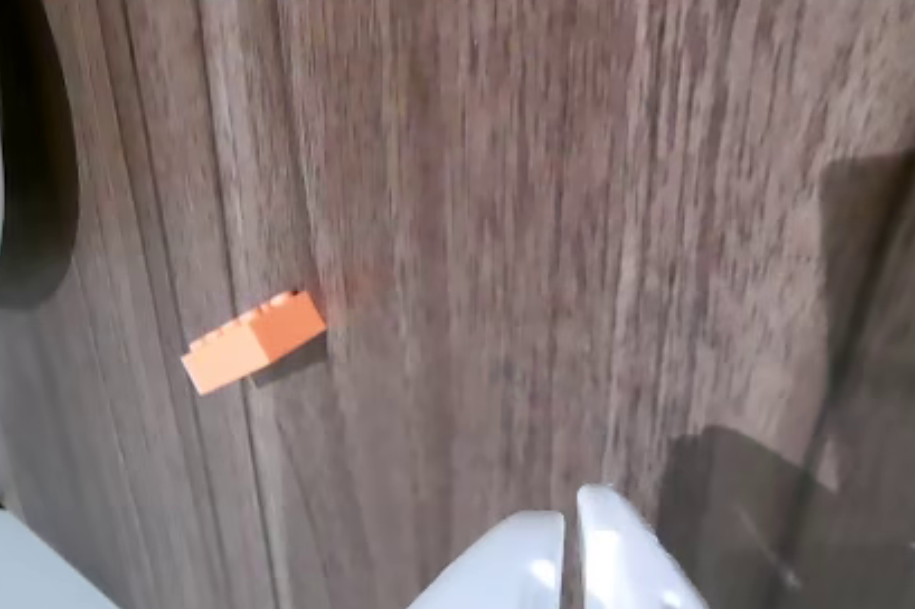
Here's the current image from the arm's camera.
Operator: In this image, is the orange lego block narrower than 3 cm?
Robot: yes
